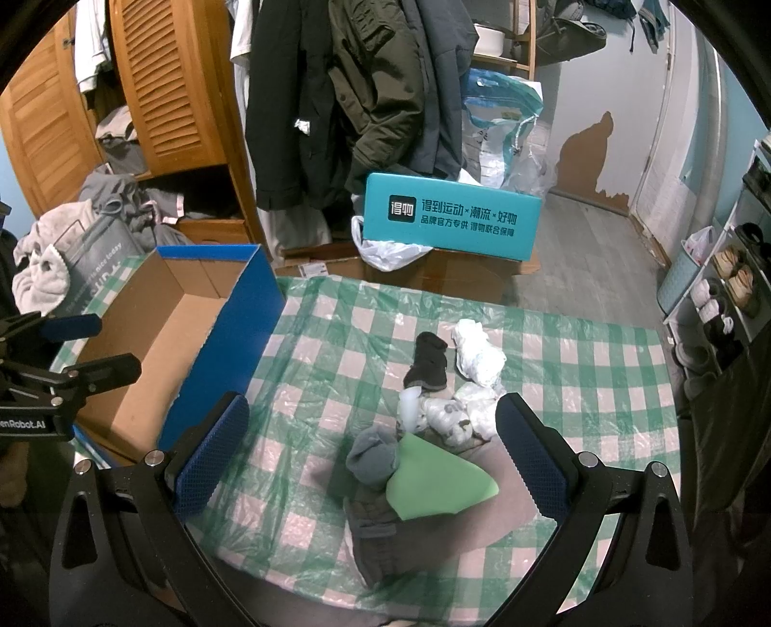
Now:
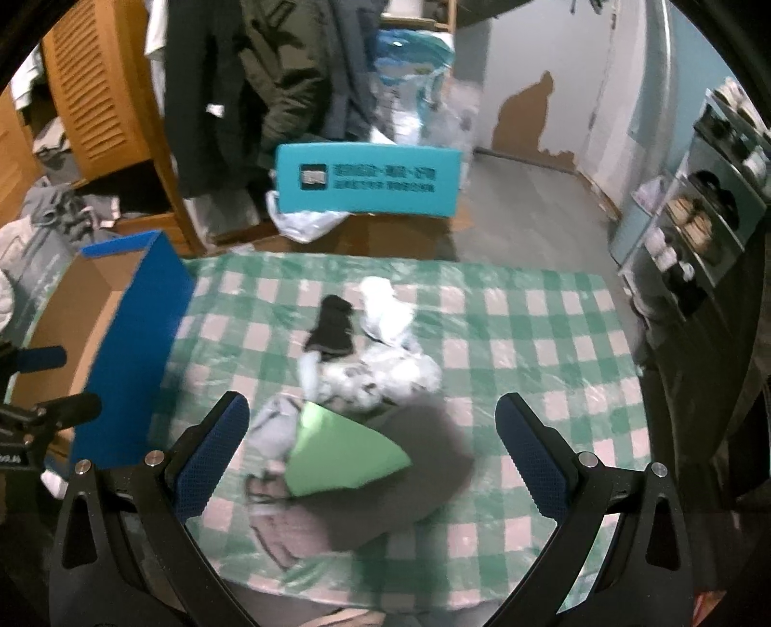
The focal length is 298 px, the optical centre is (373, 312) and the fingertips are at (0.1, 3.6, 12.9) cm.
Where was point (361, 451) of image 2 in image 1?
[458, 480]
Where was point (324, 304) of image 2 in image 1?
[419, 340]
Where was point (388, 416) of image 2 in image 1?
[480, 450]
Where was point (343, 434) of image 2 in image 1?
[441, 464]
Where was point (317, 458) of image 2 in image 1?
[420, 486]
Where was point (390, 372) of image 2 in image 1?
[484, 411]
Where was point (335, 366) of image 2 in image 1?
[434, 402]
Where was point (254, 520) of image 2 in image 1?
[361, 542]
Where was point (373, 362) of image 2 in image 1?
[468, 400]
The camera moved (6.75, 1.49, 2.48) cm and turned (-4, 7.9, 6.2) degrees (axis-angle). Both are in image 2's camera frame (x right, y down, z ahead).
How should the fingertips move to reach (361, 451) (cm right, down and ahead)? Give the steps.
In image 1: (458, 480)
Lens distortion: too large to triangulate
Estimated depth: about 21.2 cm
Right of the camera: about -0.9 cm
Down from the camera: about 10.7 cm
From the fingertips = (right, down, depth) - fingertips = (-0.9, 10.7, 21.2) - (0.1, 3.6, 12.9) = (-1.0, 7.1, 8.3) cm
Between the fingers? no
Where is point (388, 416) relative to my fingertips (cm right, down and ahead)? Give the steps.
In image 1: (480, 450)
Lens distortion: too large to triangulate
Estimated depth: about 25.4 cm
Right of the camera: about 1.3 cm
Down from the camera: about 9.3 cm
From the fingertips = (right, down, depth) - fingertips = (1.3, 9.3, 25.4) - (0.1, 3.6, 12.9) = (1.2, 5.7, 12.5) cm
Between the fingers? no
